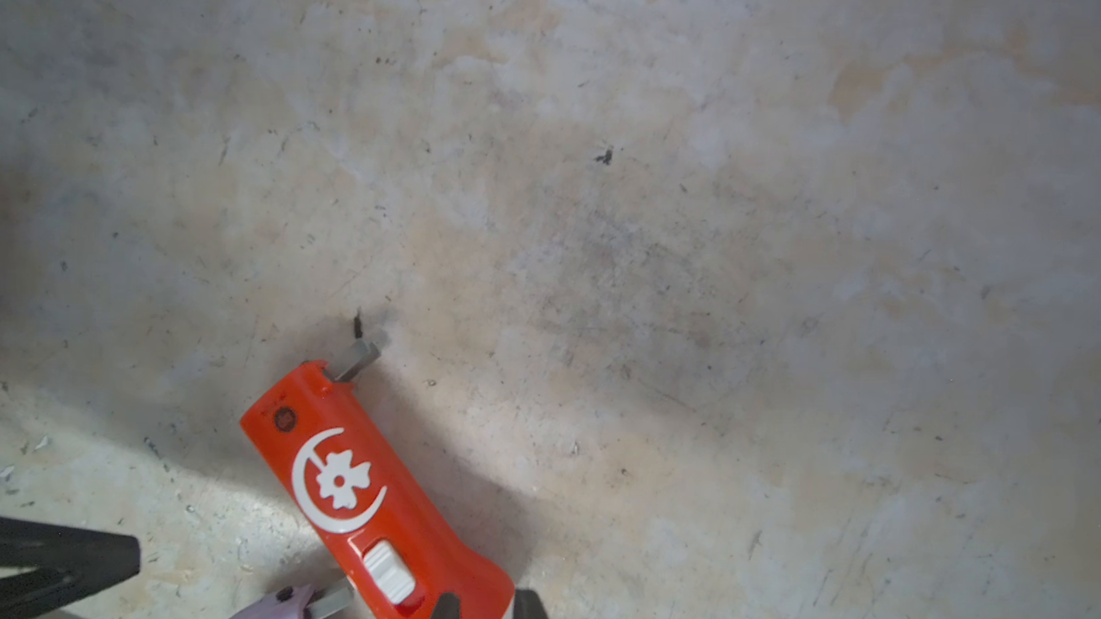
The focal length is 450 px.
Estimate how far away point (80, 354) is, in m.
0.185
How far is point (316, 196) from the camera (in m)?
0.173
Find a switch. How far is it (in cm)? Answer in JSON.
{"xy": [388, 569], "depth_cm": 13.8}
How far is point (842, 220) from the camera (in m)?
0.157
